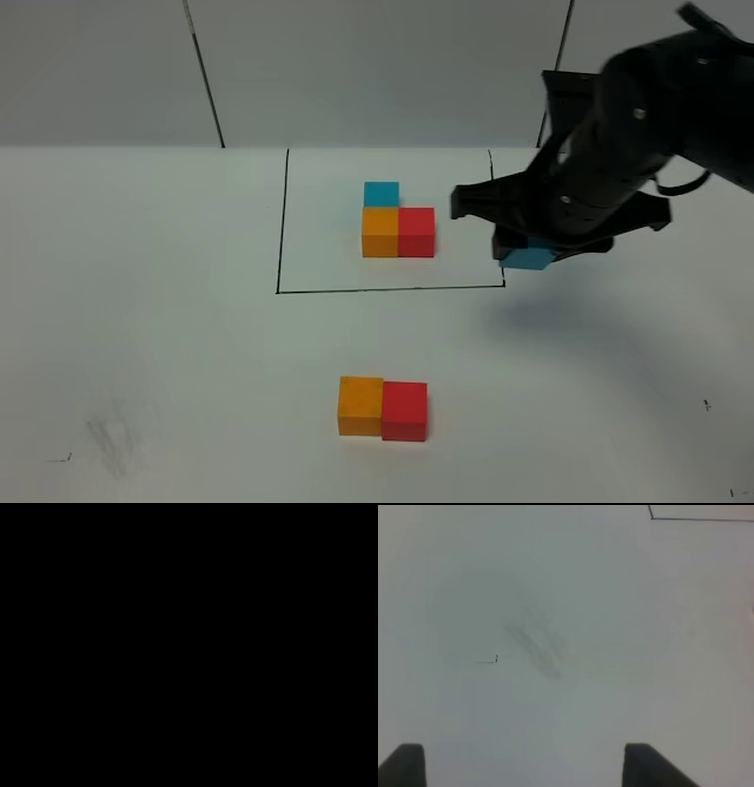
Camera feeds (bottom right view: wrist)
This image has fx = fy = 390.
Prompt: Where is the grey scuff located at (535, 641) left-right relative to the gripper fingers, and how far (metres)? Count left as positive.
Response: -0.022

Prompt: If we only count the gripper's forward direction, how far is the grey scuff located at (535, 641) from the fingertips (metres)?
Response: 0.261

